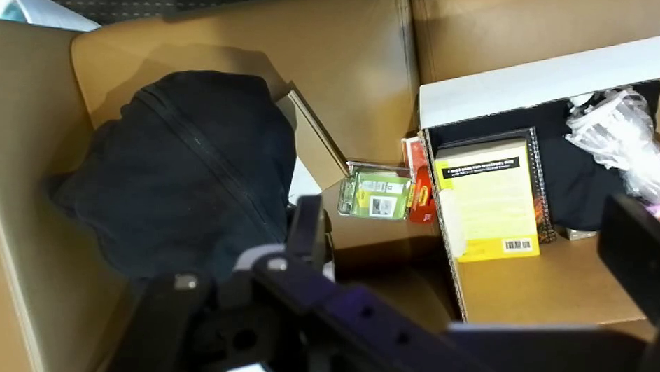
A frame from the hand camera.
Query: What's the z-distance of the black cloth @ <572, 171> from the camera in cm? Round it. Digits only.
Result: 80
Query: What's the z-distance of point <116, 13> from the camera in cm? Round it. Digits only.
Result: 116
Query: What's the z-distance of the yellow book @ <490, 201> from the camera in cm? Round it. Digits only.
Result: 81
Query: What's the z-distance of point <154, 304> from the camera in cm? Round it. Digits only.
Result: 11
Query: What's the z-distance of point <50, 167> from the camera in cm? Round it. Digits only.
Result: 80
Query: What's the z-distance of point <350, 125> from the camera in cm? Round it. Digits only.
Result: 86
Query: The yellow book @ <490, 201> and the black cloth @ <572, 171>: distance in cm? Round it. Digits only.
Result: 14
